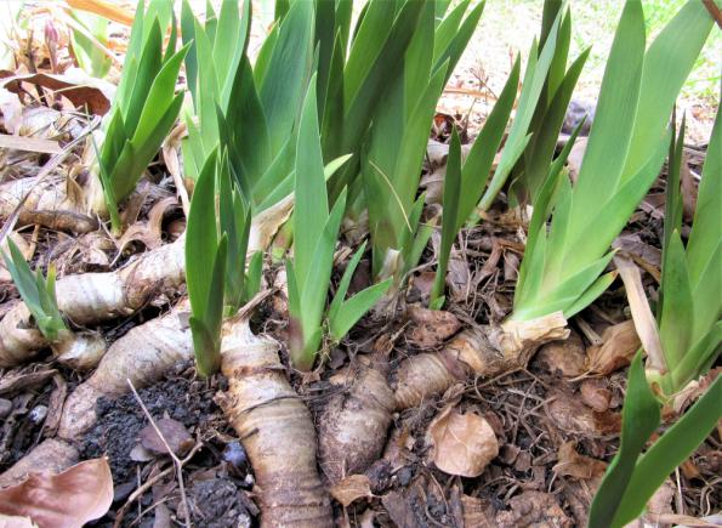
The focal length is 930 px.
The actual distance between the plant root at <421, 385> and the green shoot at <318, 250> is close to 92 mm.
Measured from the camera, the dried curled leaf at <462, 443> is 428 mm away.
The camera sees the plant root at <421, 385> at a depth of 458 mm.
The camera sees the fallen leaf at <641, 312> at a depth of 456 mm.
